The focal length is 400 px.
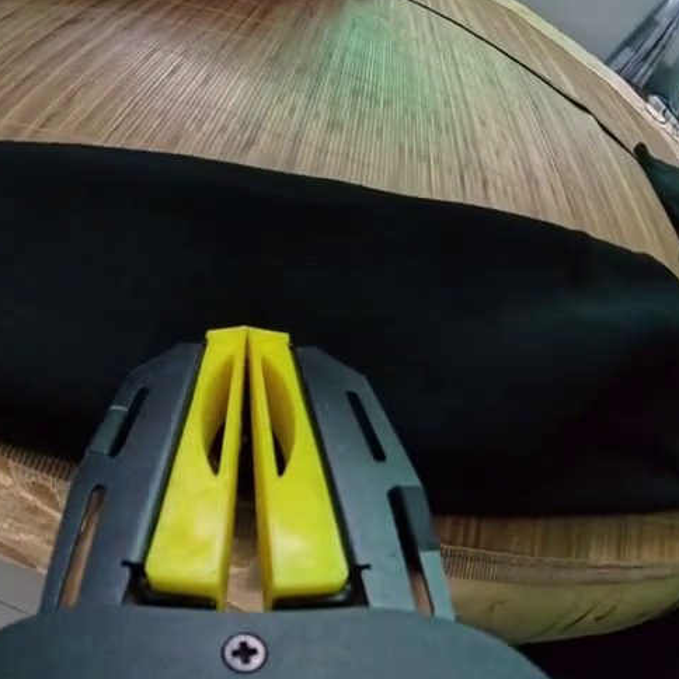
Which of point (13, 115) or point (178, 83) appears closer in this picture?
point (13, 115)

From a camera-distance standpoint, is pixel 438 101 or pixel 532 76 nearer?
pixel 438 101

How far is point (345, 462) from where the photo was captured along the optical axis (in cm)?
8.3

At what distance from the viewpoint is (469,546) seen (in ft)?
0.57

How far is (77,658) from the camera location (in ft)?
0.12

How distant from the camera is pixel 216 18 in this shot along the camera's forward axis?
294mm

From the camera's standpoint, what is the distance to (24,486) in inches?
4.59

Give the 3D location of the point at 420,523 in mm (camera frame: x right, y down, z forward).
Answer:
(18, 36, 75)

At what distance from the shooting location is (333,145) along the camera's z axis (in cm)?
26.1

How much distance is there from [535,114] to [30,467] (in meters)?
0.62

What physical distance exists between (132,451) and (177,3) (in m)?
0.43

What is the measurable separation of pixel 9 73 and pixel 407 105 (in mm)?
332

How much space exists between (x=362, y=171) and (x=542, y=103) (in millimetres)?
442

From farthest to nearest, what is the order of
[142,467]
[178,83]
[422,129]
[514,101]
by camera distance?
[514,101], [422,129], [178,83], [142,467]

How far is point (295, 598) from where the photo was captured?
0.198 ft

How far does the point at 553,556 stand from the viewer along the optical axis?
0.19m

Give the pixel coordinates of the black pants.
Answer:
(239,319)

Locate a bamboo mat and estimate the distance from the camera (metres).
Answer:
(155, 66), 0.233 metres

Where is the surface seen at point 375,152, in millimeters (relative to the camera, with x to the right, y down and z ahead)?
(31, -136, 275)
